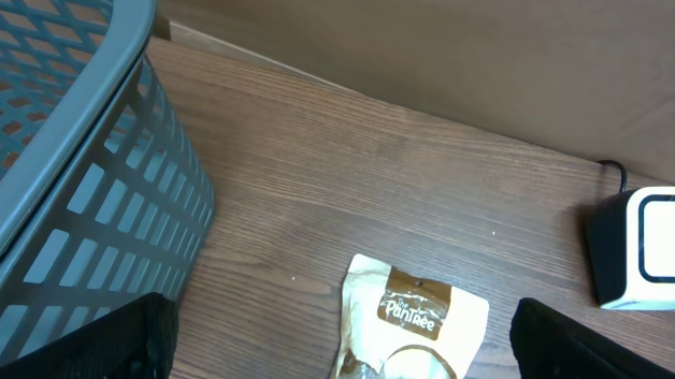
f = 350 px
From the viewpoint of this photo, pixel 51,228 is 154 millimetres away.
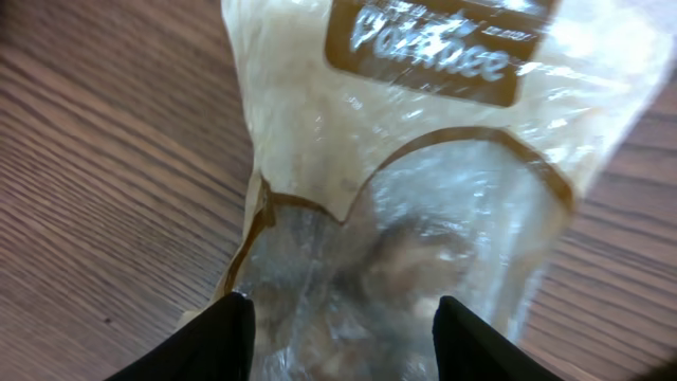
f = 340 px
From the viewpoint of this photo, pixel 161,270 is 159 millimetres away.
